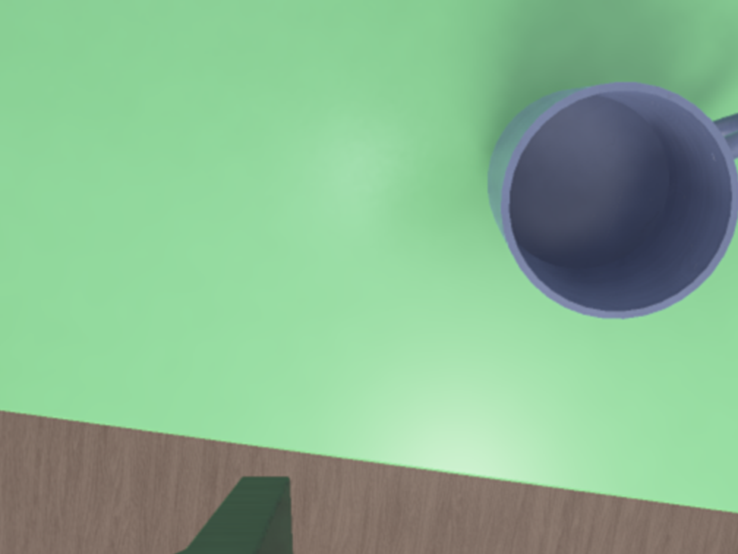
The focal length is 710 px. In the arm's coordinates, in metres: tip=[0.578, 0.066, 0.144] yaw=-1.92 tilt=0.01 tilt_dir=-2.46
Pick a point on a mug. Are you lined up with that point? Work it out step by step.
Mug: at (621, 194)
Going straight down, the gripper lands at: (485, 248)
Gap right in the picture ≈ 0.064 m
Gap up in the picture ≈ 0.026 m
Picture right, in the arm's axes = (cos(yaw), sin(yaw)) = (cos(-1.92), sin(-1.92)) = (-0.342, -0.940)
Picture up, in the arm's axes = (-sin(yaw), cos(yaw)) = (0.940, -0.342)
Move = gap right · picture right + gap up · picture up = 0.064 · (-0.342, -0.940) + 0.026 · (0.940, -0.342) = (0.003, -0.069) m
Target = tip + move = (0.578, 0.066) + (0.003, -0.069) = (0.581, -0.003) m
Length of the move = √(0.003² + (-0.069)²) = 0.069 m
Lined up (within 0.02 m)? 0.069 ≥ 0.02, so no
